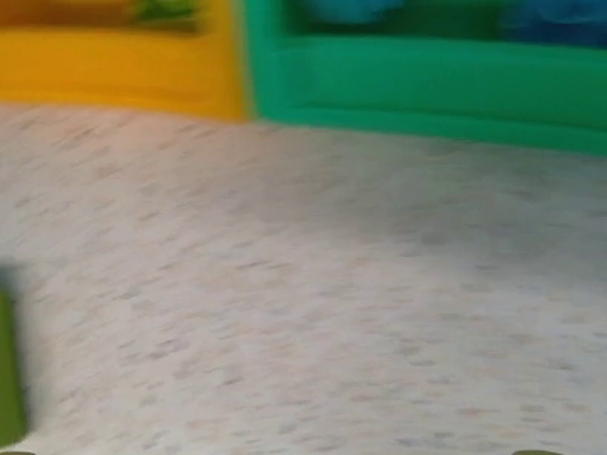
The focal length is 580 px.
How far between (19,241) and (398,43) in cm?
17.6

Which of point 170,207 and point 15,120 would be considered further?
point 15,120

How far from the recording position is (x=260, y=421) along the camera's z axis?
20.5 cm

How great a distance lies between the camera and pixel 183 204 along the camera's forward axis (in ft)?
0.74

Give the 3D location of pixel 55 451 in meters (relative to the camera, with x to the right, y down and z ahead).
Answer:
(-0.101, 0.091, 0.224)

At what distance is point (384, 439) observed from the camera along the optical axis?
19.4 centimetres

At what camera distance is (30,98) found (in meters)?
0.21

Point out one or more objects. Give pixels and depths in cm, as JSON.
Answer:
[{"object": "yellow bins", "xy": [84, 61], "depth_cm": 19.6}, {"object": "green bin", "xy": [454, 90], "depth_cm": 16.5}]

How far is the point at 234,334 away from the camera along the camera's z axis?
21.2 centimetres

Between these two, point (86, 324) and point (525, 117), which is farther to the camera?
point (86, 324)

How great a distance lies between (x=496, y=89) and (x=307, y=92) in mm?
53

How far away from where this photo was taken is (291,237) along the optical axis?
212mm

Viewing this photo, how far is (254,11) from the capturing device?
161 mm

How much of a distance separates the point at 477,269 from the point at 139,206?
13.0cm

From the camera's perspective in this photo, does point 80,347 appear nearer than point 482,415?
No

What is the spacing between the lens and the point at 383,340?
0.20 meters

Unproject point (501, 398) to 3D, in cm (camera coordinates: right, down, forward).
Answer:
(6.4, 5.5, 18.7)

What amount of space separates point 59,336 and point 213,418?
7.5cm
